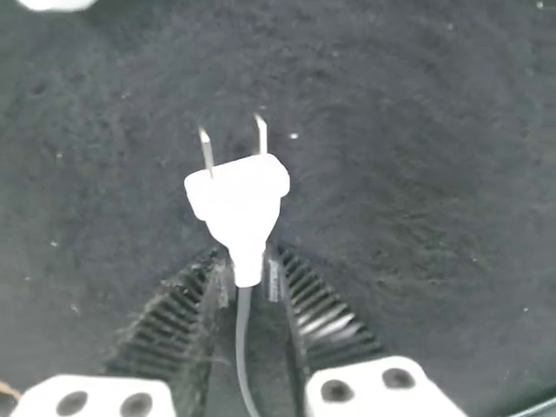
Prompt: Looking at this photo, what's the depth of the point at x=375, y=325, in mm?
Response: The depth is 129 mm.

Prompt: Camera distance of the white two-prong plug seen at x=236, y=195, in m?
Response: 0.098 m, roughly.

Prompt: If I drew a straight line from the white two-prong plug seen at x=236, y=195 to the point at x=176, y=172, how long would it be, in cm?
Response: About 1.8 cm.

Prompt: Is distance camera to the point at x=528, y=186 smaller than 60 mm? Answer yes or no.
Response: no

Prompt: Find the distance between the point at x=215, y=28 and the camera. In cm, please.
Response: Maybe 8.8 cm.

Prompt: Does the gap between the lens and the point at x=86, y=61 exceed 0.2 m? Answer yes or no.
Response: no

